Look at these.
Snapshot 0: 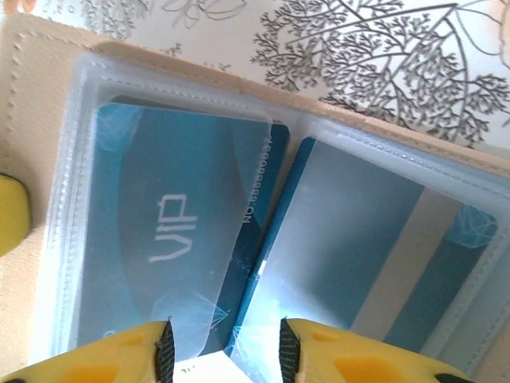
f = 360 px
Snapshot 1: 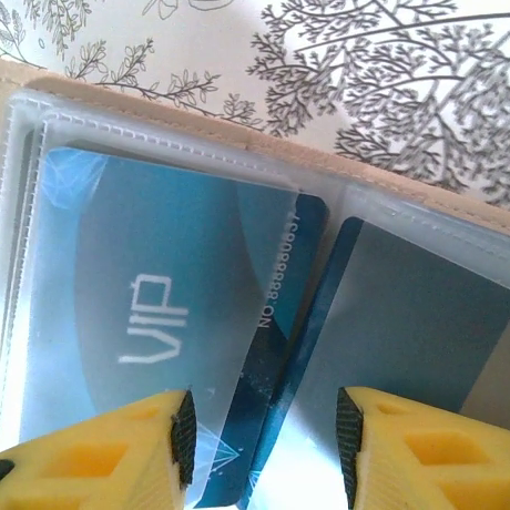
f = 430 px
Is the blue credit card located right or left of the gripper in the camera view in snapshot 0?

Left.

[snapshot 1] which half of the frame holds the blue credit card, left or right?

Left.

